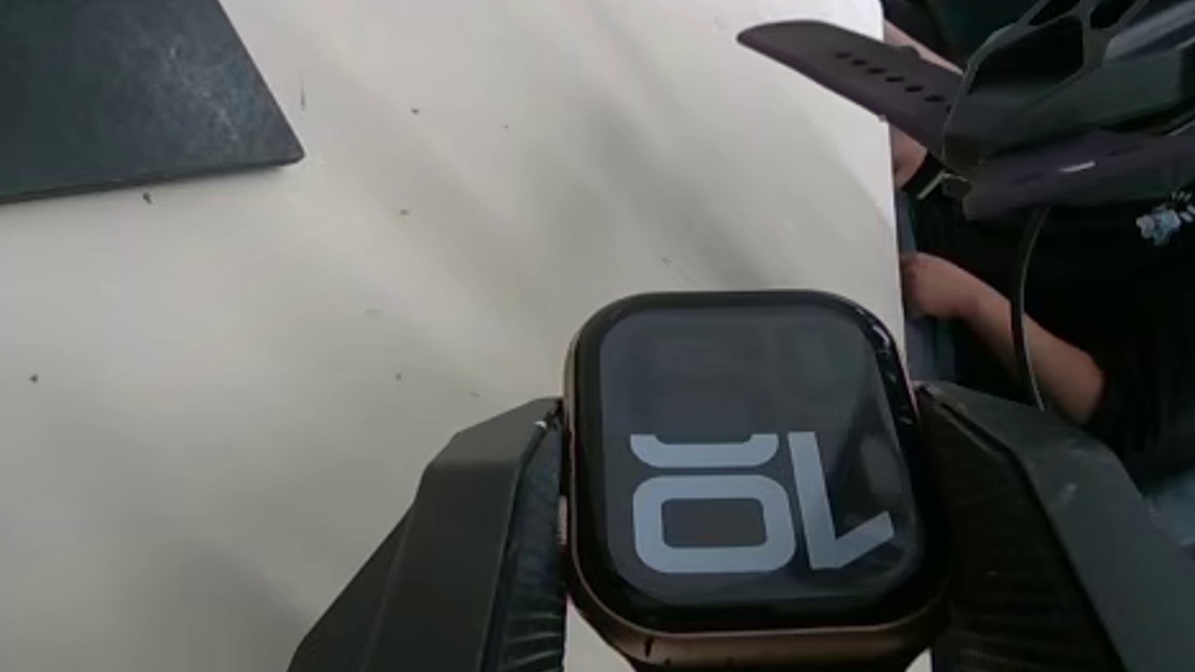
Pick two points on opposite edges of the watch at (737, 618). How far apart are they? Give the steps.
Actual size: about 2.8 cm
Edge pixels: (591, 621), (938, 614)
Size in pixels = sqrt((938 - 591)^2 + (621 - 614)^2) = 347 px
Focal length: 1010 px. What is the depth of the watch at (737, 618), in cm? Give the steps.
Depth = focal length * actual size / size in pixels = 1010 * 2.8 / 347 = 8.1 cm
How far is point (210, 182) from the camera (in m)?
0.162
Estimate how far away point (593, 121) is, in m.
0.275
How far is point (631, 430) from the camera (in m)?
0.094
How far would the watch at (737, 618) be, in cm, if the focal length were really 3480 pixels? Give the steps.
Depth = focal length * actual size / size in pixels = 3480 * 2.8 / 347 = 28.1 cm
